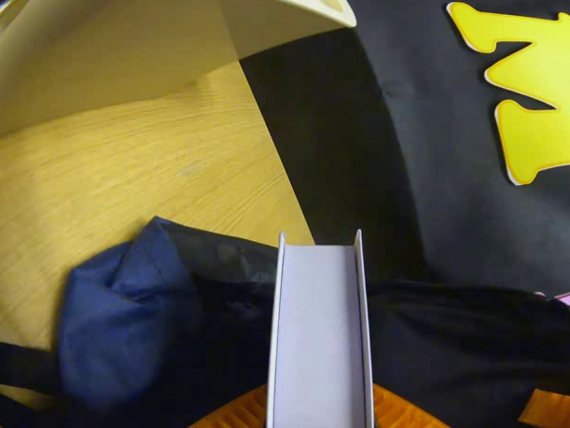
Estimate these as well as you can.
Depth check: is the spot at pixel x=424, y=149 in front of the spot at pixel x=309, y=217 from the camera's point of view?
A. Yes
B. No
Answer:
A.
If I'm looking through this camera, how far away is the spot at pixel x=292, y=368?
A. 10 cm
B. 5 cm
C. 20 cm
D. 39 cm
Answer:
A.
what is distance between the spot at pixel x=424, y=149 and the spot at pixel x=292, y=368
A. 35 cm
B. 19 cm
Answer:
A.
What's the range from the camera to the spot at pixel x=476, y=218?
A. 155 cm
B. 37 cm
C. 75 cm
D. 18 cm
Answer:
B.
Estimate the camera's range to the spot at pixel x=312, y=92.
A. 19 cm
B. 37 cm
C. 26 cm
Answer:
B.
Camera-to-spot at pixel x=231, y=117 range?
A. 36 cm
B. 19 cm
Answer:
A.
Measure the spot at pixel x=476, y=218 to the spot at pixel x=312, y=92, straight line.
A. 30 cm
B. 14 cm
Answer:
A.
